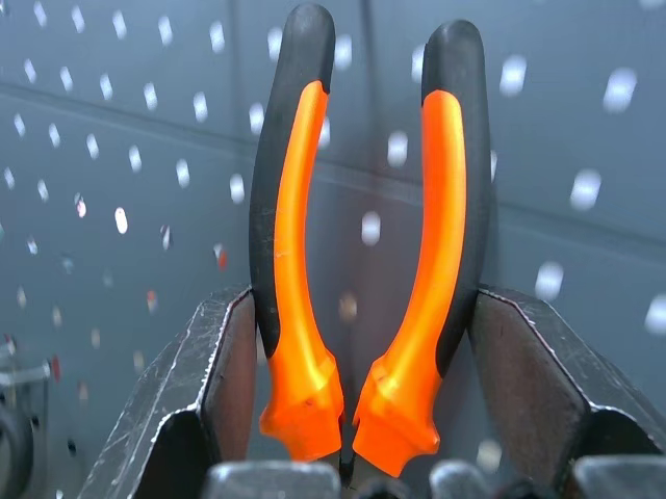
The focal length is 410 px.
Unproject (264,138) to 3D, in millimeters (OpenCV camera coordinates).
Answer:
(-14, -25, 92)

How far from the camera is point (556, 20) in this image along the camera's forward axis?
0.366 feet

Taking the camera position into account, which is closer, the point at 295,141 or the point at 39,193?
the point at 295,141

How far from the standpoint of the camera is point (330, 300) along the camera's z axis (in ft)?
0.45

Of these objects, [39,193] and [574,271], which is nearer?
[574,271]

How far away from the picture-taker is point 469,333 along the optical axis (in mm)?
96

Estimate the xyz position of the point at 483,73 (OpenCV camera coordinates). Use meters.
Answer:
(0.034, -0.039, 0.090)

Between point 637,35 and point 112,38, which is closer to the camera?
point 637,35

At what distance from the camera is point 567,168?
11.2 cm

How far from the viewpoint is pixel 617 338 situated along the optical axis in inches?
4.23

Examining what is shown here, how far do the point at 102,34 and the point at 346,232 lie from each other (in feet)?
0.47

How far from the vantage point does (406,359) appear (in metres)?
0.09

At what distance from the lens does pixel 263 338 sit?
0.09m

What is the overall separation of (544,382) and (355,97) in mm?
102

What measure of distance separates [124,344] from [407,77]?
0.15 m

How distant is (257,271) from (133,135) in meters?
0.11

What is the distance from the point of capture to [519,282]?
0.12 m

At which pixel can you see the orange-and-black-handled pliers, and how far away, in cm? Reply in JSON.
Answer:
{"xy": [440, 229], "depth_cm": 8.7}
